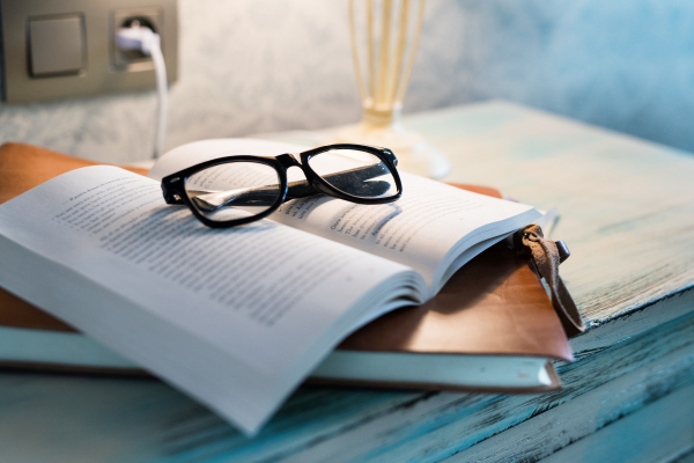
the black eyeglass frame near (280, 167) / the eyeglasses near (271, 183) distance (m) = 0.02
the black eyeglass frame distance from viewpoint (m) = 0.48
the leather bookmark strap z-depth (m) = 0.46
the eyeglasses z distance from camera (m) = 0.50
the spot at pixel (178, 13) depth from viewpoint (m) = 0.75
